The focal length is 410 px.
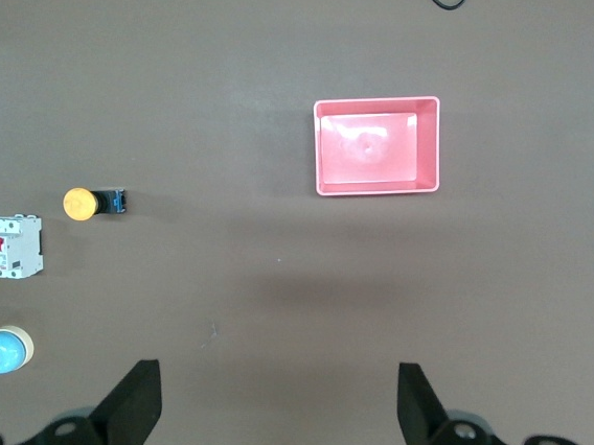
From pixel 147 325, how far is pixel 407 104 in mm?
464

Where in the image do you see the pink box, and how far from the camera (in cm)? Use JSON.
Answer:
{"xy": [375, 146], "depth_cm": 53.5}

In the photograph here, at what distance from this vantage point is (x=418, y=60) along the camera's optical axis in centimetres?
51.9

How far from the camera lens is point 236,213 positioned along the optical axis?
556 mm

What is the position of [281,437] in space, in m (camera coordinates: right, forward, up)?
(-0.023, 0.602, -0.322)

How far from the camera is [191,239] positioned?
56.4cm

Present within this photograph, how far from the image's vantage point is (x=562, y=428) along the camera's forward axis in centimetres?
58.3

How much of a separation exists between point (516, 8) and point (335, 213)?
13.76 inches

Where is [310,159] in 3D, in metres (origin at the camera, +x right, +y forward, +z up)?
(0.018, 0.542, 0.084)

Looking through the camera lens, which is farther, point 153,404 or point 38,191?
point 38,191

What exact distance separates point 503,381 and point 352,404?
0.733ft

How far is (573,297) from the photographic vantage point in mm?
556

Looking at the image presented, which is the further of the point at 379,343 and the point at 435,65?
the point at 379,343

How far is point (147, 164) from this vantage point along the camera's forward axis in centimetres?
55.1

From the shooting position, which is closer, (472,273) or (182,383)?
(472,273)

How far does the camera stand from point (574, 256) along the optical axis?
0.55 meters

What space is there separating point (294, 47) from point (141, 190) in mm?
279

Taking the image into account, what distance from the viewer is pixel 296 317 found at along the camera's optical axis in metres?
0.57
